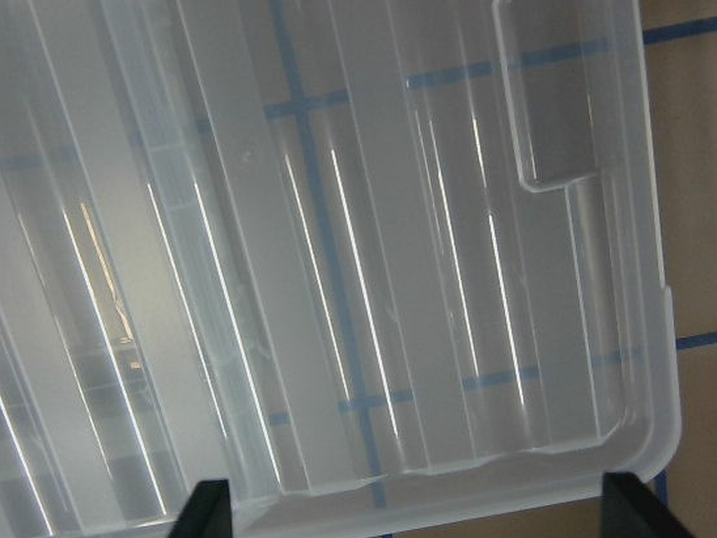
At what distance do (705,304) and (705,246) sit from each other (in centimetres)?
4.7

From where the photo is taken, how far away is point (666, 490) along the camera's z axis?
0.522m

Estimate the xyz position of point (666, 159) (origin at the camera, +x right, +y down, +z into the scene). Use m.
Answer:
(0.229, -0.082, 0.449)

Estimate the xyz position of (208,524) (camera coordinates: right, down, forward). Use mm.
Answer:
(-31, 53, 126)

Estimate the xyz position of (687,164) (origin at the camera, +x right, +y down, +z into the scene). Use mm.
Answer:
(246, -78, 450)

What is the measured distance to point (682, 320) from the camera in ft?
1.581

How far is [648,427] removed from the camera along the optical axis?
0.964 feet

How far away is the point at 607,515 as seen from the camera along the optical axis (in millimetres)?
142

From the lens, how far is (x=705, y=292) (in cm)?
47.6

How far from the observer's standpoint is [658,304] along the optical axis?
0.281 metres

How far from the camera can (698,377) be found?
1.624ft

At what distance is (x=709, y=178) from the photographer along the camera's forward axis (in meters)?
0.453

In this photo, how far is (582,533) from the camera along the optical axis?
53.2 cm
